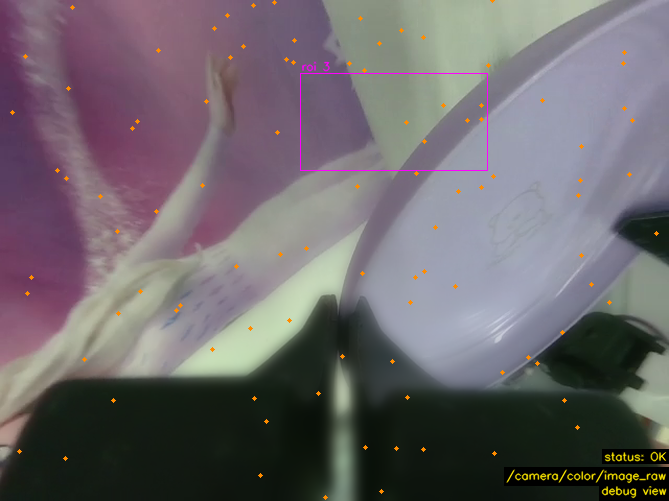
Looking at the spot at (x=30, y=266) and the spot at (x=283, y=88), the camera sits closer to the spot at (x=30, y=266).
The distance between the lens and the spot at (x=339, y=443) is 0.097 m.
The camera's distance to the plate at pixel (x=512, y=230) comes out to 0.182 m.
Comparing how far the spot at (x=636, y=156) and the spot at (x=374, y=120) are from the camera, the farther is the spot at (x=374, y=120).
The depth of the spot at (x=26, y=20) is 0.197 m.
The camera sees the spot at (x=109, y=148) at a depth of 0.231 m.
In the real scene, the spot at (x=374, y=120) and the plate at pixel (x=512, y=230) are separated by 0.177 m, point to point.
